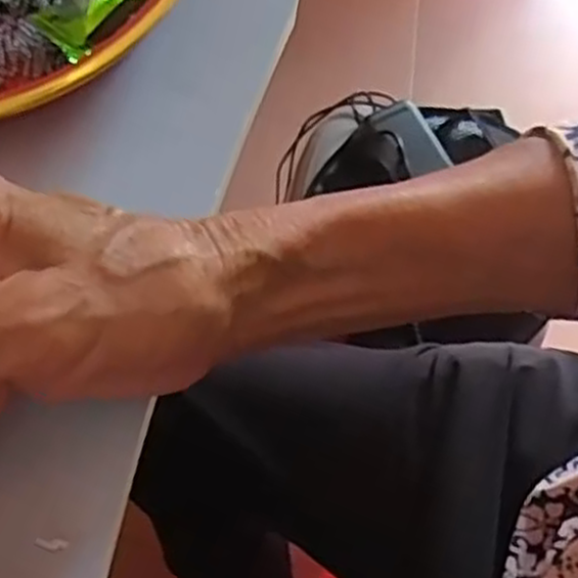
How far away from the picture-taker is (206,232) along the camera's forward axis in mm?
223

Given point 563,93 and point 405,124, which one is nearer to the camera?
point 405,124

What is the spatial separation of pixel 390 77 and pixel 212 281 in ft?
4.473

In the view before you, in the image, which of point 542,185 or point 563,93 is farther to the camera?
point 563,93

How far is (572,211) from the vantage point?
0.870 feet

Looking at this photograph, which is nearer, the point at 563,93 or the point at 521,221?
the point at 521,221

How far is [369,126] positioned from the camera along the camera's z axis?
72.3cm

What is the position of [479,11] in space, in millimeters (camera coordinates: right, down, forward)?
(355, -518, 1489)

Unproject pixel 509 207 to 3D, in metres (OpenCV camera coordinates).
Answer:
(0.072, -0.027, 0.258)

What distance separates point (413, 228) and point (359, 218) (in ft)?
0.064

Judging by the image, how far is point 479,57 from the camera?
5.141ft

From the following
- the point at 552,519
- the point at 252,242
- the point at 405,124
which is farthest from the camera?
the point at 405,124

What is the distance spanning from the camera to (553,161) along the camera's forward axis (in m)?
0.265

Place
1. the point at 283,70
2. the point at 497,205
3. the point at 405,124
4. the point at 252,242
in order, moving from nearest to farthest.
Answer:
the point at 252,242 < the point at 497,205 < the point at 405,124 < the point at 283,70

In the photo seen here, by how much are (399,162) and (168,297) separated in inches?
18.85

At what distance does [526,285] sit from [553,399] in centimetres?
16.9

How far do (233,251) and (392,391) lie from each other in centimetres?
25.0

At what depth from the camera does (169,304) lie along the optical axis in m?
0.202

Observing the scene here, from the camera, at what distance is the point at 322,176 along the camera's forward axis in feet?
2.490

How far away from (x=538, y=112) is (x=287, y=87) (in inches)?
21.71

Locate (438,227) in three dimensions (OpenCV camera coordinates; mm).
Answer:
(47, -19, 250)

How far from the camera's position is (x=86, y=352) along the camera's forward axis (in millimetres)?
193

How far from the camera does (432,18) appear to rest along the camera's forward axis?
4.803 feet
